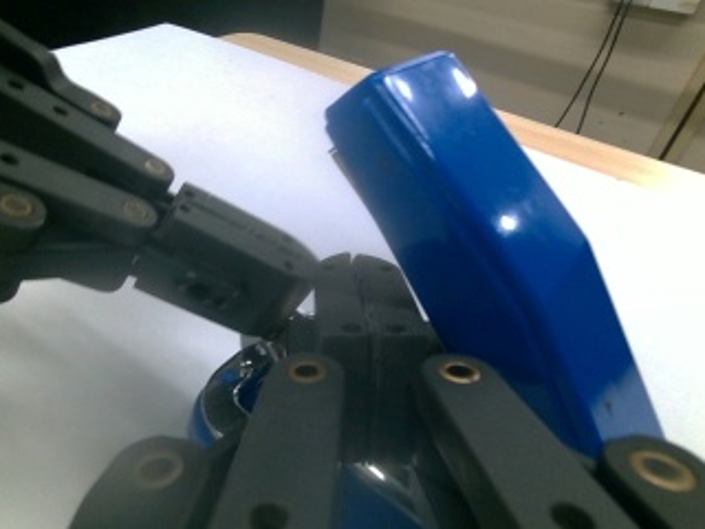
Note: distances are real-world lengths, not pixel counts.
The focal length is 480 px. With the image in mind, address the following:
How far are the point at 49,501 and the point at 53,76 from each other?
10.7cm

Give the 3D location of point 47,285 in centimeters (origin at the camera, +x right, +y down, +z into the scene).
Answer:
(-11.5, 0.8, 17.1)

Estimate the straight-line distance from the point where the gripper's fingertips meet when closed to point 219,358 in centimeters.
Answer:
6.6

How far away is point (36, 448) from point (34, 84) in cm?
9.6

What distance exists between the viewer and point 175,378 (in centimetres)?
14.8

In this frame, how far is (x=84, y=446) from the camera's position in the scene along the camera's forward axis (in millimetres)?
127

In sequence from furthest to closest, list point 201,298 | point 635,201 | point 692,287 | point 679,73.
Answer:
1. point 679,73
2. point 635,201
3. point 692,287
4. point 201,298

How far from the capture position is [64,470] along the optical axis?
0.122 metres

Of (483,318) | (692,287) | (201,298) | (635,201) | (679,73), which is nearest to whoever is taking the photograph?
(483,318)

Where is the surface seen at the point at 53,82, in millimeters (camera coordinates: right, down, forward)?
(-71, -44, 108)

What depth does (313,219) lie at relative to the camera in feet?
0.726

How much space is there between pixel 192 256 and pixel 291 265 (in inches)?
0.90

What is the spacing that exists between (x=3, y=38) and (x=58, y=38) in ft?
2.212

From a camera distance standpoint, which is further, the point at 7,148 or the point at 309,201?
the point at 309,201

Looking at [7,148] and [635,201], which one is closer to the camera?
[7,148]

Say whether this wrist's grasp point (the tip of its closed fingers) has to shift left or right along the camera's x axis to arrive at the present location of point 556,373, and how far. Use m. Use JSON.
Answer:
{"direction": "right", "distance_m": 0.029}

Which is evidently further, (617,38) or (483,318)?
(617,38)

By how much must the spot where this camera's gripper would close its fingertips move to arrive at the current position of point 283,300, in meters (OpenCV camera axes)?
(-0.015, 0.002, 0.001)

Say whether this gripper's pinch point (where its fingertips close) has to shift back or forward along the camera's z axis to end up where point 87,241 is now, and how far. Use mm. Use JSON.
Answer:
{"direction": "back", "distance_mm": 24}

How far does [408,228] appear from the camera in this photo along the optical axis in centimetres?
7.3

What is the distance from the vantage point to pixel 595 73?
3.996 feet

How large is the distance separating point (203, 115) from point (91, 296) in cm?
16.2

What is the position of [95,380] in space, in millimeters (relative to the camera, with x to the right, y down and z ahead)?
(-81, 36, 144)

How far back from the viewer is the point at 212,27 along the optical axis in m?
0.870

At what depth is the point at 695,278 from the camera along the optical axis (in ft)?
0.711

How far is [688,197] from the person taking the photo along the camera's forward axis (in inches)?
12.50

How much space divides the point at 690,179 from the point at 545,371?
341 millimetres
